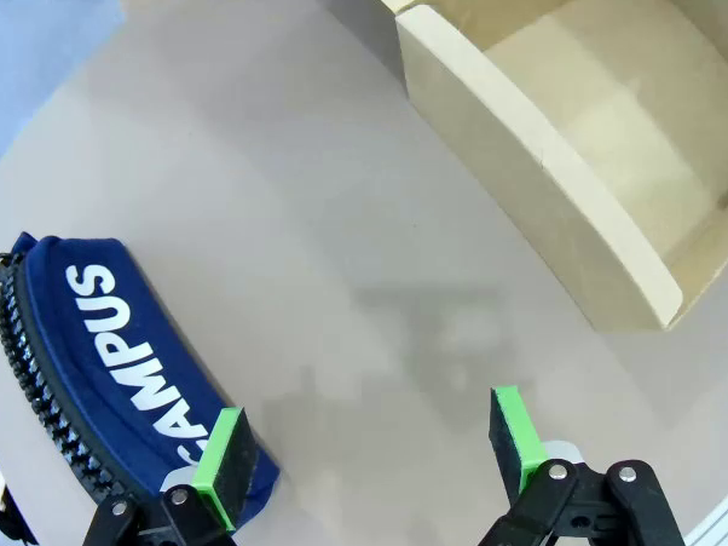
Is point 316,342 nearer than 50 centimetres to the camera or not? Yes
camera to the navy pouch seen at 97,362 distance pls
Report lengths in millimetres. Estimated at 199 millimetres.
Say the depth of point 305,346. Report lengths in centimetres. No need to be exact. Its depth is about 26 centimetres.
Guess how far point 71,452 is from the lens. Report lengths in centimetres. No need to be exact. Its depth is about 17 centimetres.
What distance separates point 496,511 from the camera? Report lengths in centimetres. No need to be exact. That's 23 centimetres.
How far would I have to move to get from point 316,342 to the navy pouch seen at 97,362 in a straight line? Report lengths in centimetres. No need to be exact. About 13 centimetres, straight-line.
